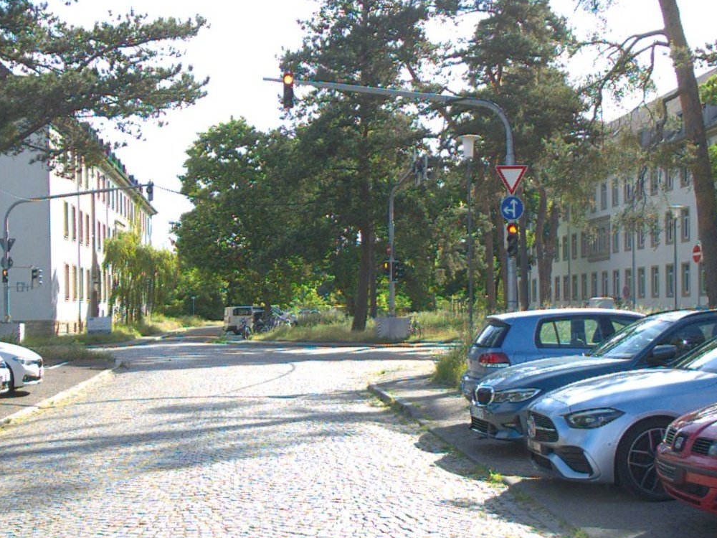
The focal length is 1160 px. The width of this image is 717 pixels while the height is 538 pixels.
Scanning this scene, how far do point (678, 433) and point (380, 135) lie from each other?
52.5m

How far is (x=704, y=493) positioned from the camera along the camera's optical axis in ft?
26.1

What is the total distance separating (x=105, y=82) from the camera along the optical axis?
32592 millimetres

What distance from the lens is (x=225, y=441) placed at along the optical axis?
13351 millimetres

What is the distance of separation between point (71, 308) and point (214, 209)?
408 inches

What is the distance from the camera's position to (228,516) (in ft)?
27.7

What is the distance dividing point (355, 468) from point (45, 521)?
380 cm

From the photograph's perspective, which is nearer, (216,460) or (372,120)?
(216,460)

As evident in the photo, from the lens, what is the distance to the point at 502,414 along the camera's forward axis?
41.0 feet

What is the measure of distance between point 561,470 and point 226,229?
59919 millimetres

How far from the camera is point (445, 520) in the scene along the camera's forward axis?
8.53m

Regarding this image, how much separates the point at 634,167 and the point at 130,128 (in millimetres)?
15036

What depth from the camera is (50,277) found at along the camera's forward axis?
61715 millimetres

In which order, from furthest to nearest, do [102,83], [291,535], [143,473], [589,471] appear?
[102,83]
[143,473]
[589,471]
[291,535]

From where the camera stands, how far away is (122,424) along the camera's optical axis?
15.8 metres

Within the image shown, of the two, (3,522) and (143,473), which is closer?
(3,522)

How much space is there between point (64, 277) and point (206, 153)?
13.5 m

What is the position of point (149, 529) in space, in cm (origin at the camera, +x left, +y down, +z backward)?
(146, 173, -793)

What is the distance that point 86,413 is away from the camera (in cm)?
1772

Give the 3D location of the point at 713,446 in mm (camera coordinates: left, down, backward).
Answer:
(-2389, 1141, -7964)

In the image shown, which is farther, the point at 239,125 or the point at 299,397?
the point at 239,125

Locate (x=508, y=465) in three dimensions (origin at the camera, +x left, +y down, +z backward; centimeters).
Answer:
(-151, 188, -1171)

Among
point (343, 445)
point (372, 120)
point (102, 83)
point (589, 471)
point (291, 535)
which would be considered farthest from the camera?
point (372, 120)
